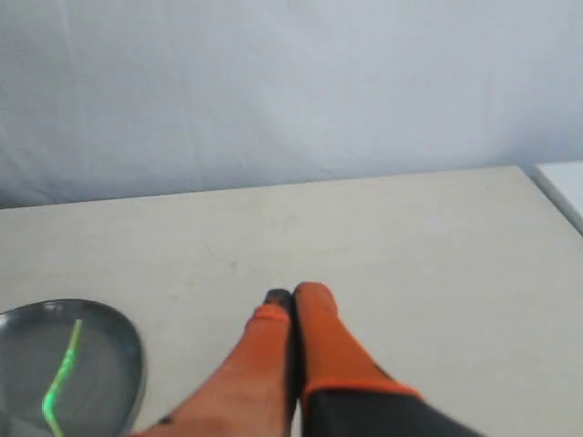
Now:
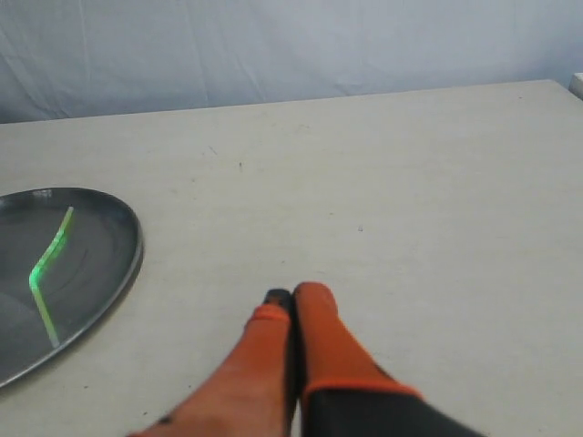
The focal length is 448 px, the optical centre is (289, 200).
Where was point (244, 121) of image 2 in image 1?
[236, 210]
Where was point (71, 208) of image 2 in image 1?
[79, 321]
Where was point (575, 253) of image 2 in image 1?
[531, 377]
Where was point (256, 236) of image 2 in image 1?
hidden
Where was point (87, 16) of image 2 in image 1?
[86, 114]
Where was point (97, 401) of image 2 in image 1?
out of view
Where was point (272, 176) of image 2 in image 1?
[264, 280]
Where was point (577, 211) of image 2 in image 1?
[535, 328]
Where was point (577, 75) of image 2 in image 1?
[538, 166]
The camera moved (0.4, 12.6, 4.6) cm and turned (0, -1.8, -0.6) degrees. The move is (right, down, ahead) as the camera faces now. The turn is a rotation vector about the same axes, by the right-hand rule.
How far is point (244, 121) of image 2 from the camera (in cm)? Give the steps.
Same point in image 1: (236, 210)
Lens distortion: small
Corrected for the turn = (236, 210) rotated by (0, 1.8, 0.6) degrees = (250, 209)
Disparity in y = 209 - 121 = 88 px
Pixels from centre = 209 - 200 = 9 px
Depth = (focal length × move down - pixels from centre × move ahead) / disparity = (448 × 12.6 - 9 × 4.6) / 88 = (5644.8 - 41.4) / 88 = 5603.4 / 88 = 63.7 cm
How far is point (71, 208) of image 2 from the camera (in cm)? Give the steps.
Same point in image 1: (79, 321)
Lens distortion: small
Corrected for the turn = (79, 321) rotated by (0, 1.8, 0.6) degrees = (95, 317)
Disparity in y = 317 - 208 = 109 px
Pixels from centre = 317 - 200 = 117 px
Depth = (focal length × move down - pixels from centre × move ahead) / disparity = (448 × 12.6 - 117 × 4.6) / 109 = (5644.8 - 538.2) / 109 = 5106.6 / 109 = 46.8 cm
